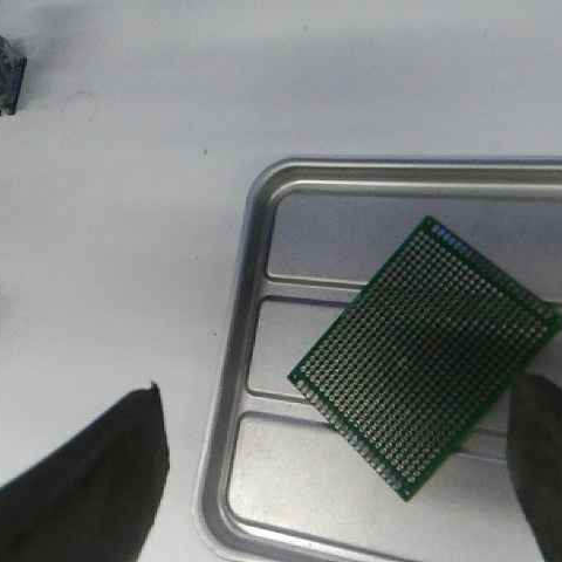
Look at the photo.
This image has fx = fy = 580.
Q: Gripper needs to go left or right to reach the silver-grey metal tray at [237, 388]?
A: left
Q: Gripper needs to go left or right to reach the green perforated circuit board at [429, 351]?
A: right
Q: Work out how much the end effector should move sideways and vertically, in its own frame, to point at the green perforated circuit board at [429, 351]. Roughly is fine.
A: 3 cm right / 3 cm down
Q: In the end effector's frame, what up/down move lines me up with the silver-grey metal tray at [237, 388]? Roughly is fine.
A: 5 cm down
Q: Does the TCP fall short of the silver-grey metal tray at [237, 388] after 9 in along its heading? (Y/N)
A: N
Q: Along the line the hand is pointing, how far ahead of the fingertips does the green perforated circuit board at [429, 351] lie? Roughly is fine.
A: 8 cm
